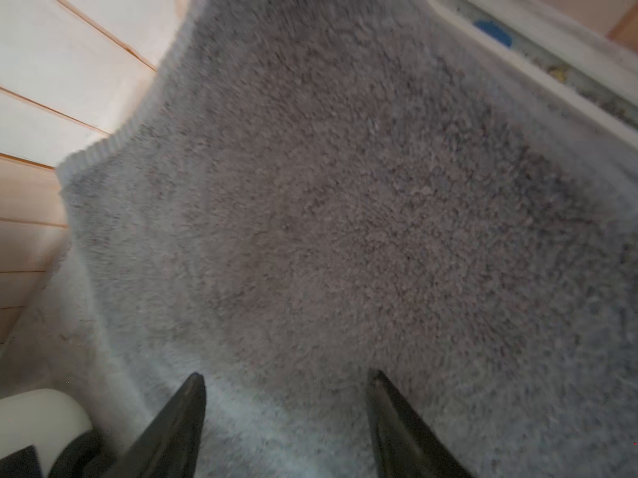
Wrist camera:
Of the surface at (100, 155) and the surface at (362, 22), the one farther from the camera is the surface at (100, 155).
Of the surface at (67, 106) and the surface at (457, 156), the one farther from the camera is the surface at (67, 106).
Of the surface at (102, 230) and the surface at (439, 73), the one farther from the camera is the surface at (102, 230).
The surface at (275, 66) lies at roughly 11 centimetres from the camera.
